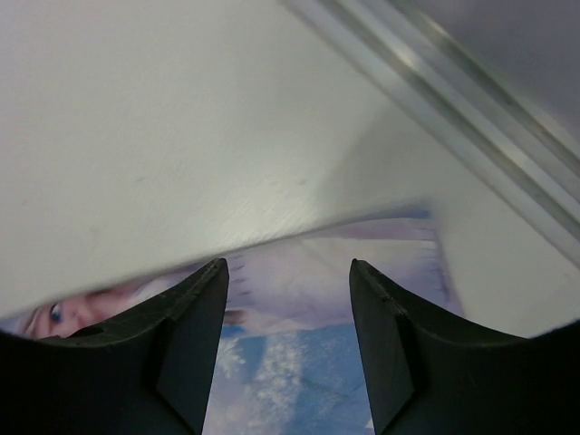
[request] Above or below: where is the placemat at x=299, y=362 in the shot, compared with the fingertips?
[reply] below
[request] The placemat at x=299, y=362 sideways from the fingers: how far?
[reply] right by 0.4in
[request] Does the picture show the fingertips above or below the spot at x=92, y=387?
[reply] above
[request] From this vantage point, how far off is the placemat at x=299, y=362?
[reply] 11.6in
